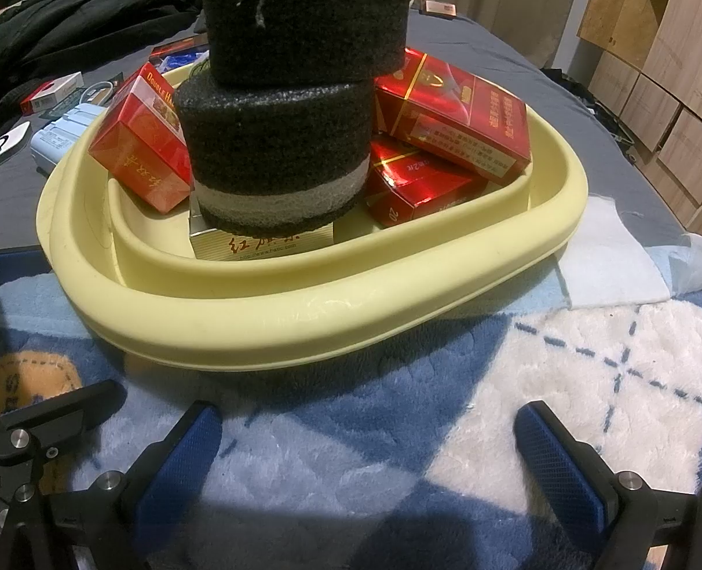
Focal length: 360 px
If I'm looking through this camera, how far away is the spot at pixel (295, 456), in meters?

approximately 0.095 meters

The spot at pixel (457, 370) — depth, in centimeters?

approximately 11.4 centimeters

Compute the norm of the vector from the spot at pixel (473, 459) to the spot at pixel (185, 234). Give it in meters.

approximately 0.137 meters

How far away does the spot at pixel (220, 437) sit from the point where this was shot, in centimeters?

approximately 9.8 centimeters

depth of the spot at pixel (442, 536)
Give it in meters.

approximately 0.080 meters

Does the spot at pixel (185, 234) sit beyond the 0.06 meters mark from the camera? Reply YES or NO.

YES

